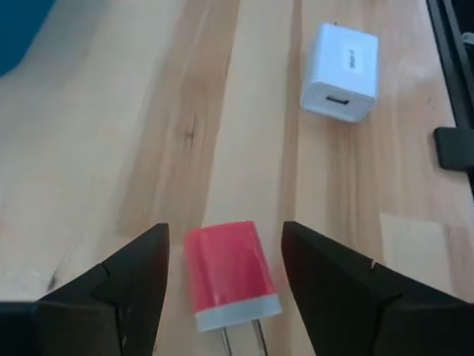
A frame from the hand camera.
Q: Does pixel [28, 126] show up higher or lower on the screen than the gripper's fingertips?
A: higher
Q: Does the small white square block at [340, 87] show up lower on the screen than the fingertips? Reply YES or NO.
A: NO
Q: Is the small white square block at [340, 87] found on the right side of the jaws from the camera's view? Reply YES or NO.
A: YES
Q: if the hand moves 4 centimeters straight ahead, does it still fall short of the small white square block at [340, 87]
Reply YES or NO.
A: YES
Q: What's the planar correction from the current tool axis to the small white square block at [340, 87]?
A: 6.7 centimeters to the right / 4.4 centimeters up
